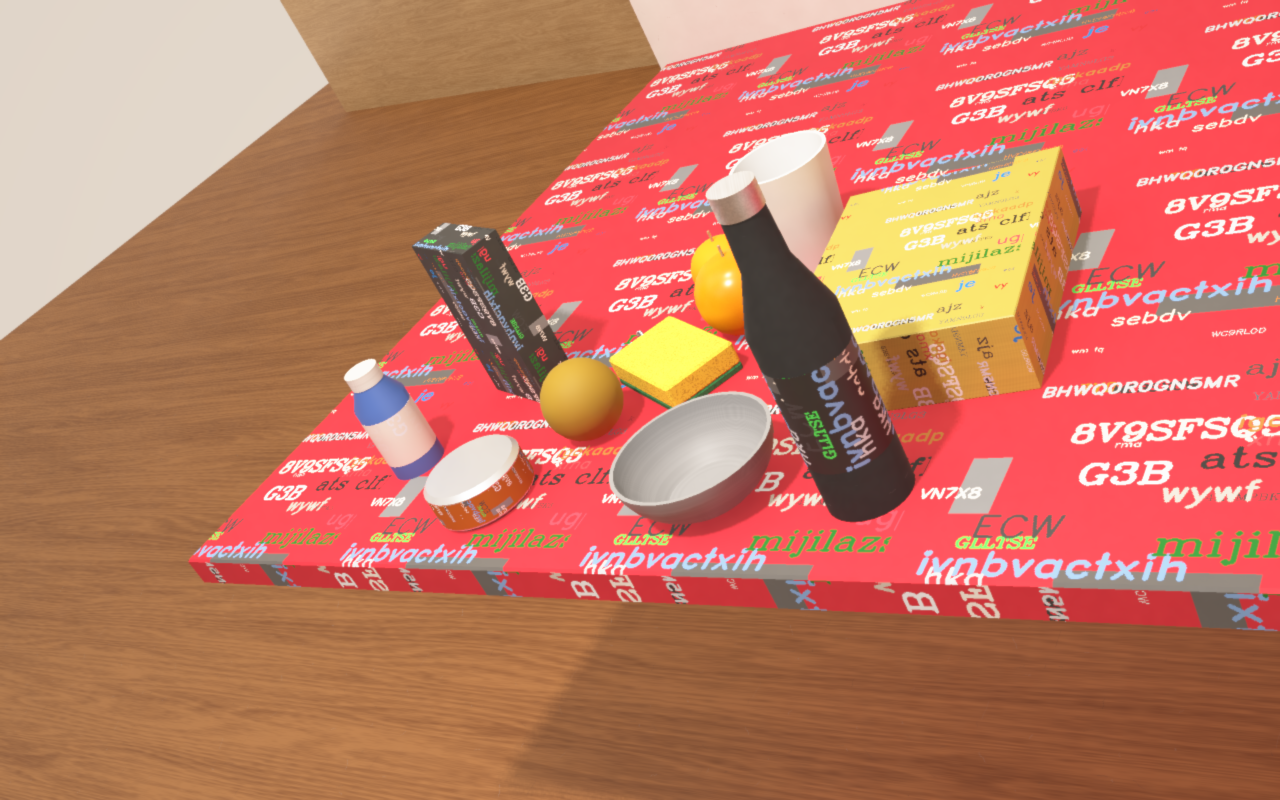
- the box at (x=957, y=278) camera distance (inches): 37
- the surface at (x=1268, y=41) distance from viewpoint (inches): 45
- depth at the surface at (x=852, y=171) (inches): 51
